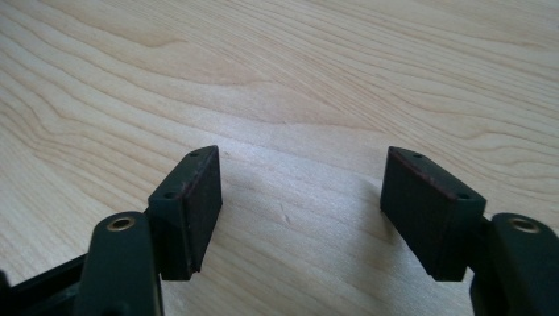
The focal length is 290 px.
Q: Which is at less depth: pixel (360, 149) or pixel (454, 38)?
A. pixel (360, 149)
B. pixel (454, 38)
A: A
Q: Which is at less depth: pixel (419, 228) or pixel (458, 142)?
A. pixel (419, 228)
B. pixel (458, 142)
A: A
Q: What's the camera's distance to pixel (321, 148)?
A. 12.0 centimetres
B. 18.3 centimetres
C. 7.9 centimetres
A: A
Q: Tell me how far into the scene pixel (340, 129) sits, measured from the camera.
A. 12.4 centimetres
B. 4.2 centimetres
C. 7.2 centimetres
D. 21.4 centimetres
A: A
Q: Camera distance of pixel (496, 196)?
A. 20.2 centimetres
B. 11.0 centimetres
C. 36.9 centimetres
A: B
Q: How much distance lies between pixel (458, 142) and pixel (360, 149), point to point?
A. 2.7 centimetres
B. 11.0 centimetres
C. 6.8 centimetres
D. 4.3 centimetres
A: D
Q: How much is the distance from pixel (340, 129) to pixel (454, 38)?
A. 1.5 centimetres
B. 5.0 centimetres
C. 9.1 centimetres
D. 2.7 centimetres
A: C
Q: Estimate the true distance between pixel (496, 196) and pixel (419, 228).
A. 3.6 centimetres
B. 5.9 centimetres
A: B
